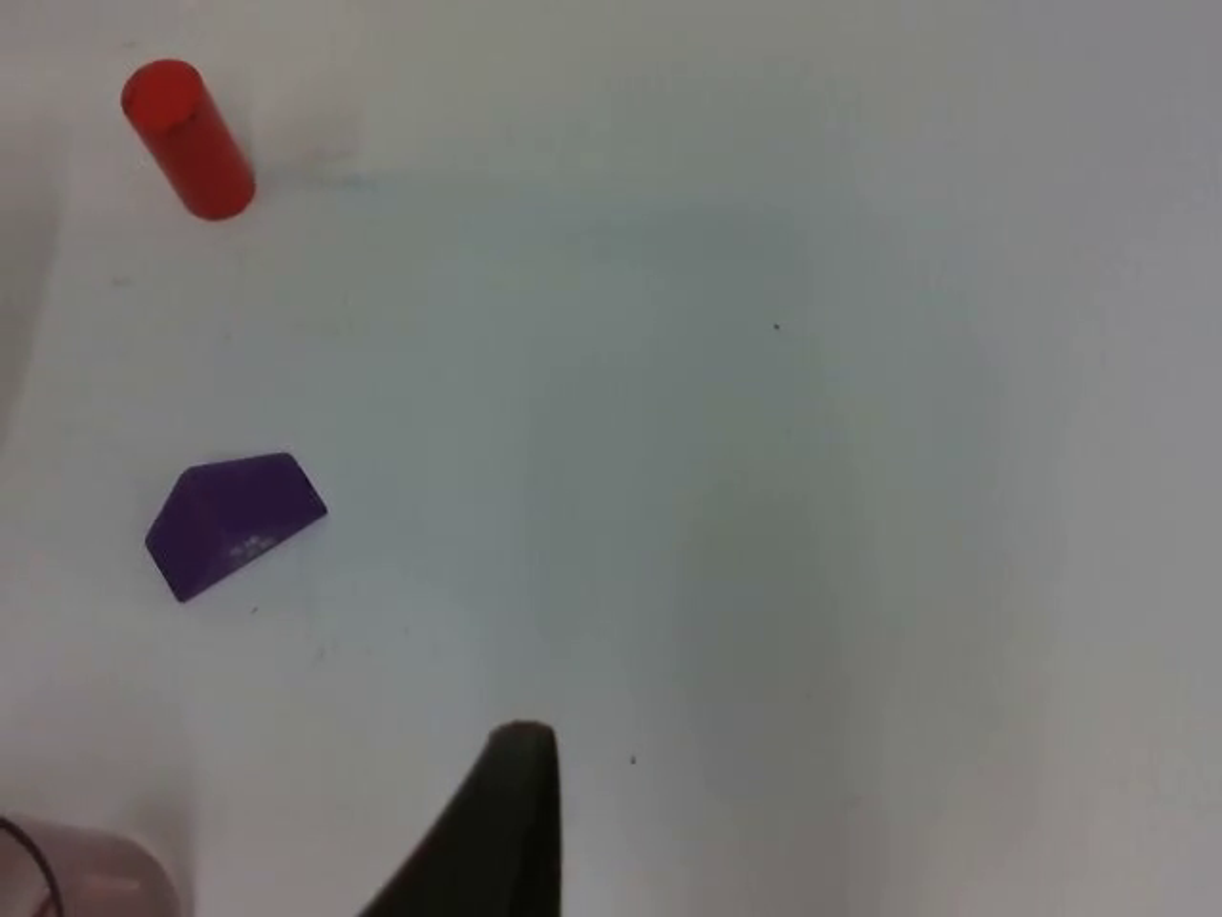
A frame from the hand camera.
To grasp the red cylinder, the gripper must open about 28 mm.
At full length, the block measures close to 59 mm.
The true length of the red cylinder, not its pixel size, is 63 mm.
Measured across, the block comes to 37 mm.
